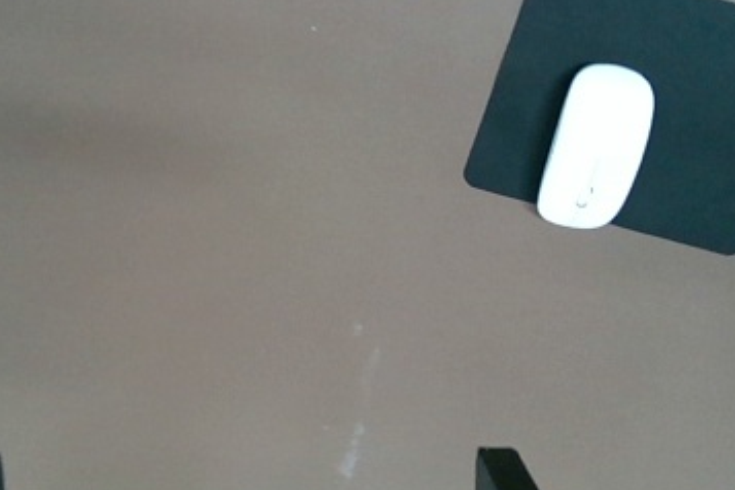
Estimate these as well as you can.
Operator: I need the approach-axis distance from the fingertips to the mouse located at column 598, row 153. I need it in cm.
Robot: Close to 35.6 cm.
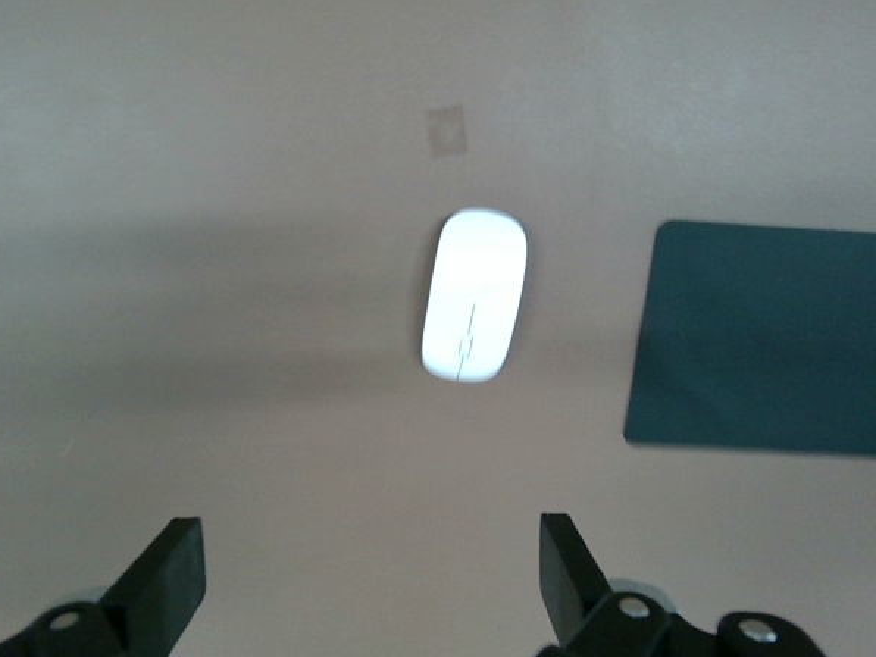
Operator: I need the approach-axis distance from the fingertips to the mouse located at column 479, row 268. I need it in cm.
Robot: Close to 20.8 cm.
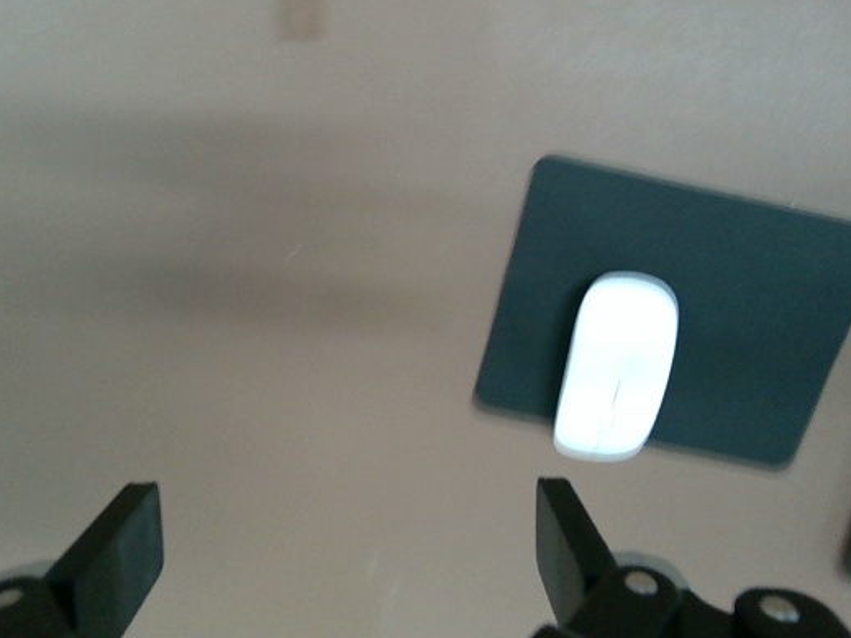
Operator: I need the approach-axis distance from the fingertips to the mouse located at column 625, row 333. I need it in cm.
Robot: Close to 19.5 cm.
